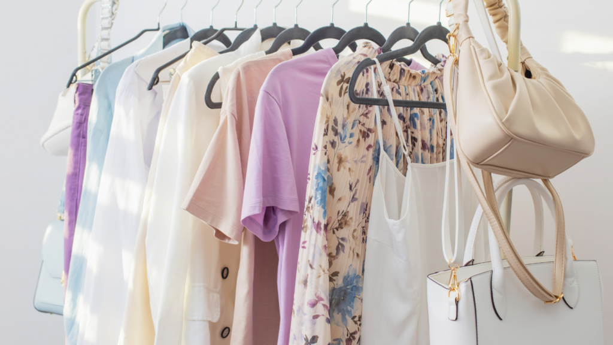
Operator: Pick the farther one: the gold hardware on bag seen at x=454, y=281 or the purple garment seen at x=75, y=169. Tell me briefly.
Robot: I think the purple garment.
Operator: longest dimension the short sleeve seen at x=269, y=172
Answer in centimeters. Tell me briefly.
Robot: I make the short sleeve seen at x=269, y=172 about 24.2 cm.
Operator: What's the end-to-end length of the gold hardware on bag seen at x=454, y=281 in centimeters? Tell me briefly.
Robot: Probably 5.4 cm.
